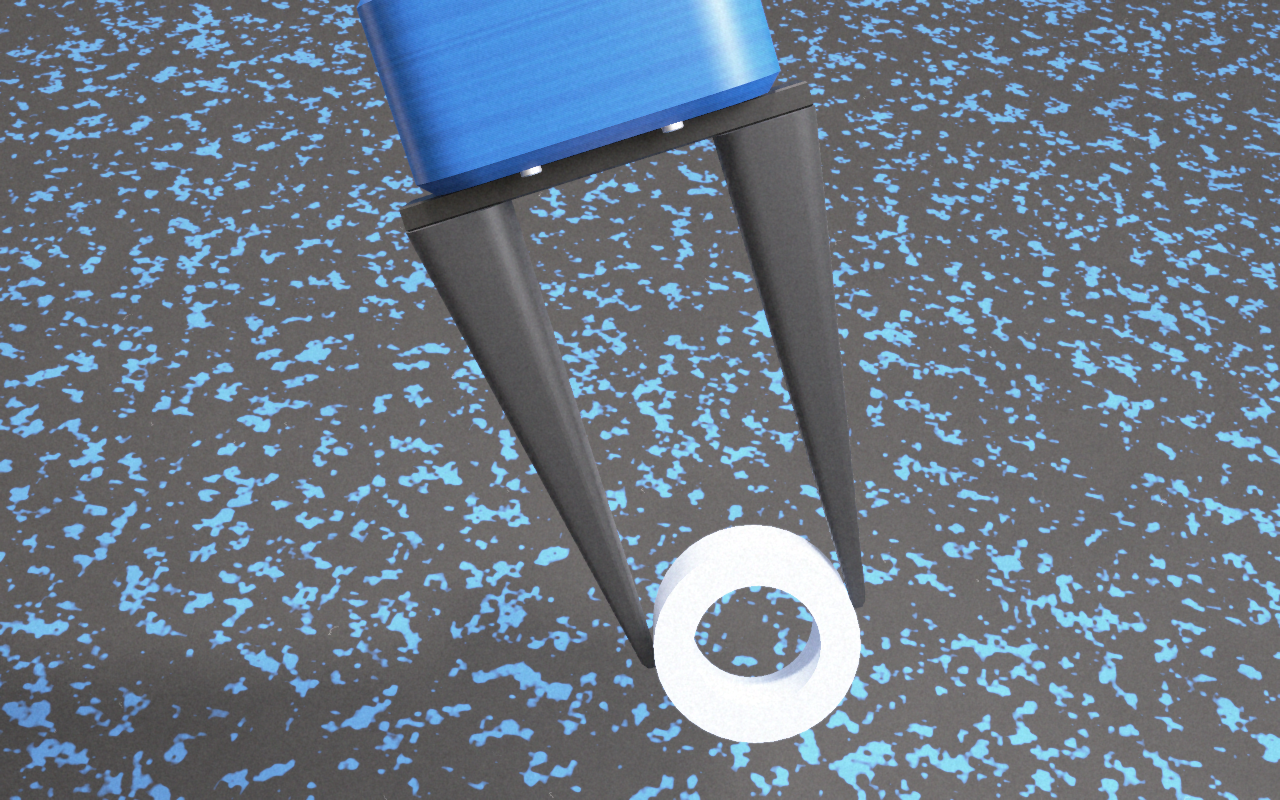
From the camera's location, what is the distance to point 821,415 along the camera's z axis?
37.9 cm

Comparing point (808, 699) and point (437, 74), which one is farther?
point (808, 699)

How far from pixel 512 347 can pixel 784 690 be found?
113mm

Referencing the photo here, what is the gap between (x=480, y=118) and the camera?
35.1 cm

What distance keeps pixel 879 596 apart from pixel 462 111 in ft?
1.462

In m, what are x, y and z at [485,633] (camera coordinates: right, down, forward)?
(-0.070, 0.105, 0.707)

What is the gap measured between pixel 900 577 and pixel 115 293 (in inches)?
18.29

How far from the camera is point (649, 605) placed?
726 millimetres

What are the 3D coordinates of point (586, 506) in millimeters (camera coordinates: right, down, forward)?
(-13, 26, 385)

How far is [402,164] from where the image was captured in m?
1.005

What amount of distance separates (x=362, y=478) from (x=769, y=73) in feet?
1.540

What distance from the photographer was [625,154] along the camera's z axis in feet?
1.195

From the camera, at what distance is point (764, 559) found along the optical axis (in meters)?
0.387

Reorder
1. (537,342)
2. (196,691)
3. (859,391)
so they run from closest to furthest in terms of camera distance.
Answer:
(537,342)
(196,691)
(859,391)

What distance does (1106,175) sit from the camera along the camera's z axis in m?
1.046

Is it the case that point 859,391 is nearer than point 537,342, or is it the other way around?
point 537,342

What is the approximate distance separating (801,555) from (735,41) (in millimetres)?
126

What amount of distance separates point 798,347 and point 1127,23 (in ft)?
3.147

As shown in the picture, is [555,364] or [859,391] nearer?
[555,364]

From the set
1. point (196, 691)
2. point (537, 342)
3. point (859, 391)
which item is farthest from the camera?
point (859, 391)

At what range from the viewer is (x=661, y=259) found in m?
0.941

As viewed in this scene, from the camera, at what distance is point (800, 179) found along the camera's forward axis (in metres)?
0.362

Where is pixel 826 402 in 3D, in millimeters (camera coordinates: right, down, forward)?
(45, 1, 379)
